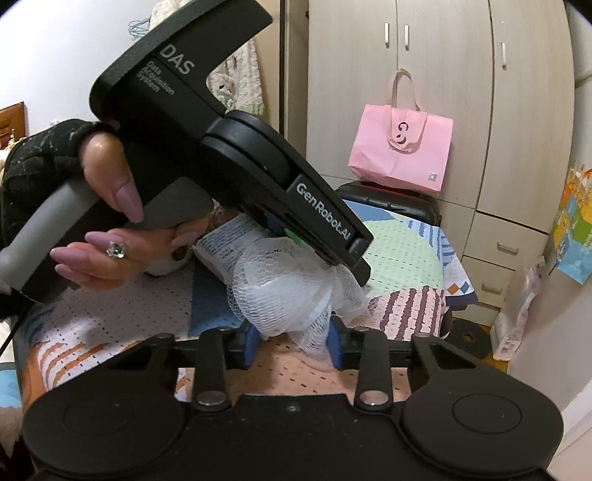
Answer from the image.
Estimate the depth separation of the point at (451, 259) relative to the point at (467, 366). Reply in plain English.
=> 28.1 centimetres more distance.
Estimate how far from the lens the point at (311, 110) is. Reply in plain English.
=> Roughly 96.7 centimetres from the viewpoint.
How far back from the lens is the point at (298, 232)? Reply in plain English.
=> It's 12.8 centimetres away.
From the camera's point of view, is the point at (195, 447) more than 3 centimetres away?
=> yep
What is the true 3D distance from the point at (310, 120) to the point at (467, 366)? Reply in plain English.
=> Somewhere around 108.5 centimetres.
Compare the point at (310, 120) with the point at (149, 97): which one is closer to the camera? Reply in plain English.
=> the point at (149, 97)
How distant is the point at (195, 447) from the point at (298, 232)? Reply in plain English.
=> ~10.2 centimetres
